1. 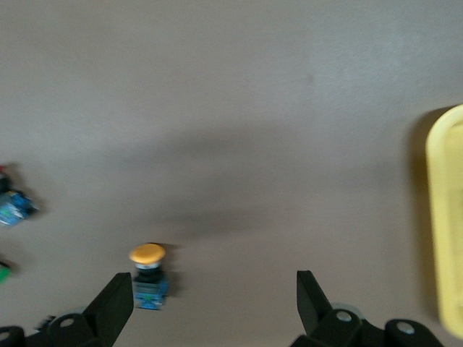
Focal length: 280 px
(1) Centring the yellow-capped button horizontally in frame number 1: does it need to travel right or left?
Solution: right
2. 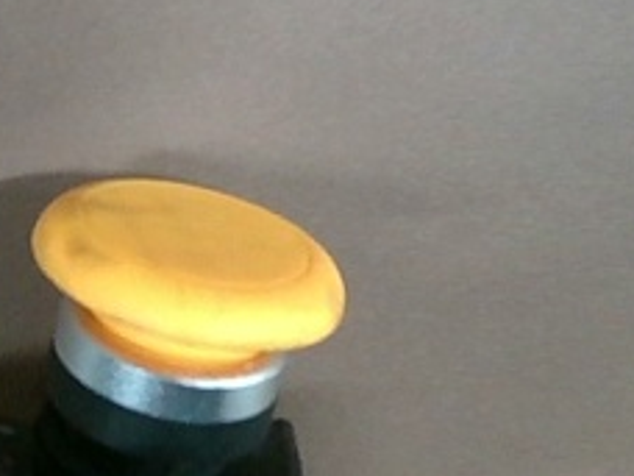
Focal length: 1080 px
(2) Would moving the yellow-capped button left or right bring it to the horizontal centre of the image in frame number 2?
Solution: right
